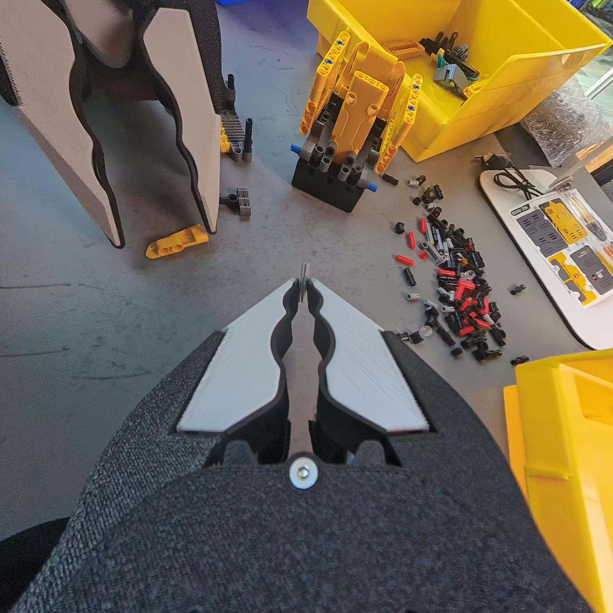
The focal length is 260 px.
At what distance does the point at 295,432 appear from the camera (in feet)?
0.49

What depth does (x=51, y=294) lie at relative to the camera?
140mm

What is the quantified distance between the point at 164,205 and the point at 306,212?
105 millimetres

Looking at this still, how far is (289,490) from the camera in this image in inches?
1.93

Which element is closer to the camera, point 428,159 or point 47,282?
point 47,282

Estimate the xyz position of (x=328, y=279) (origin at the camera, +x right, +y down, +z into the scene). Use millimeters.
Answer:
(17, -20, 194)

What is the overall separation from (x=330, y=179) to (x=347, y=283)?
85 mm

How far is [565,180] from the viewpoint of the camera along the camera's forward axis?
303mm

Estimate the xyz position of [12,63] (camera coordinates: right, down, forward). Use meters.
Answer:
(-0.116, -0.096, 0.102)

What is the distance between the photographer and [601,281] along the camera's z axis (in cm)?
27.3

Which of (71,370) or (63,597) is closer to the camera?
(63,597)

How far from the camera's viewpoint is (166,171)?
0.619ft

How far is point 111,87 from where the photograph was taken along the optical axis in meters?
0.16

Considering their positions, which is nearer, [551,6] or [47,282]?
[47,282]

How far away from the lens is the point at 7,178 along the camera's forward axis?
6.10 inches

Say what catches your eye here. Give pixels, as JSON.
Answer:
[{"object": "grey pin", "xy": [303, 282]}]

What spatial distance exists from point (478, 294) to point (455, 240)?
5.7 cm

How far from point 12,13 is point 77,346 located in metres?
0.14
